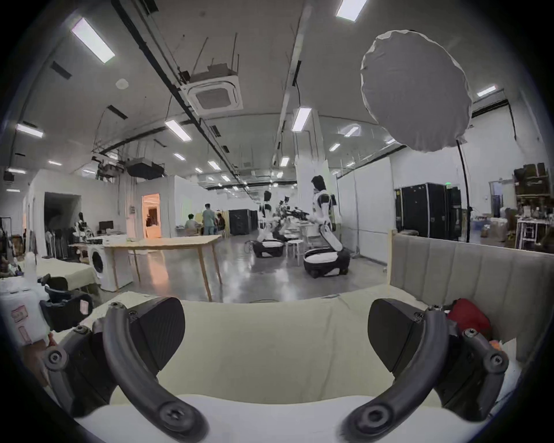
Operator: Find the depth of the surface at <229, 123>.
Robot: Approximately 5.96 metres.
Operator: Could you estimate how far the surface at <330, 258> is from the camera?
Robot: I'd say 2.24 metres.
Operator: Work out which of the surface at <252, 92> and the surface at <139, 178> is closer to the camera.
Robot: The closer one is the surface at <252, 92>.
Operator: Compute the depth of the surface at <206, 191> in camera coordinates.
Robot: Approximately 7.79 metres.
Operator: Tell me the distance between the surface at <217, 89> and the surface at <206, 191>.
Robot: Somewhere around 6.27 metres.
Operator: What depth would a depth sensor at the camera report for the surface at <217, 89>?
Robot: Roughly 2.12 metres from the viewpoint.
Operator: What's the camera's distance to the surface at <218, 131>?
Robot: Depth: 6.56 metres.
